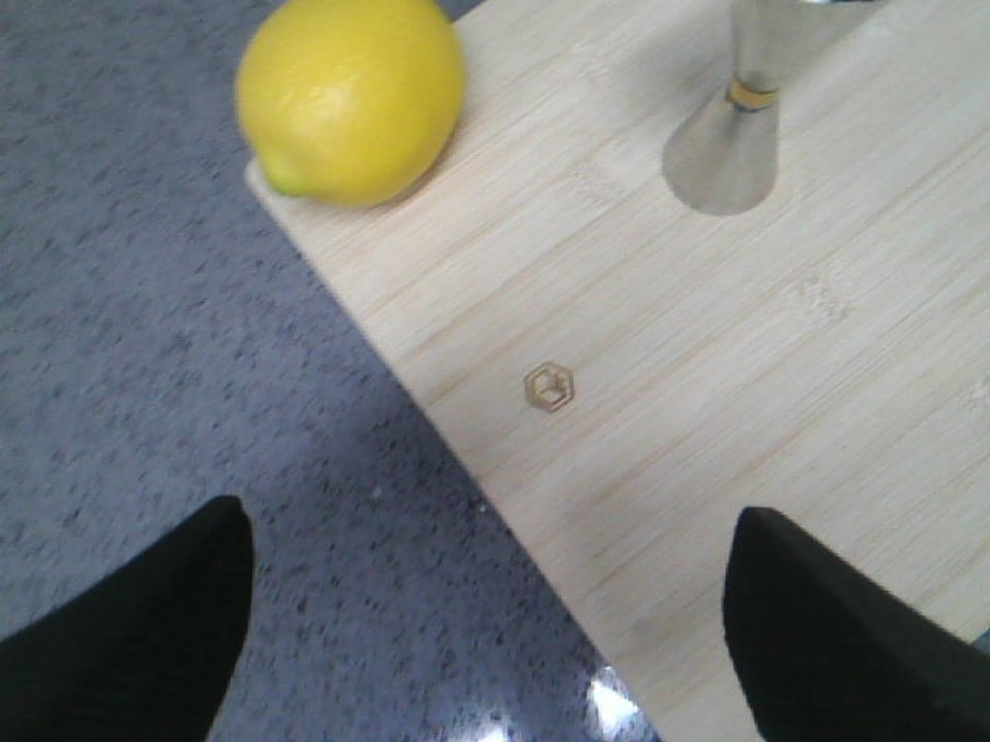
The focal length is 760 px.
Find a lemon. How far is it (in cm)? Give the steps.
Position in the image: (348, 91)
Opposite edges: (237, 103), (461, 103)
Size in pixels = 461 - 237 = 224 px
Actual size: about 7.0 cm
Depth = focal length * actual size / size in pixels = 760 * 7.0 / 224 = 23.8 cm
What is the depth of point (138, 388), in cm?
28.8
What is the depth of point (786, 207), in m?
0.273
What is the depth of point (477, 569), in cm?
26.3
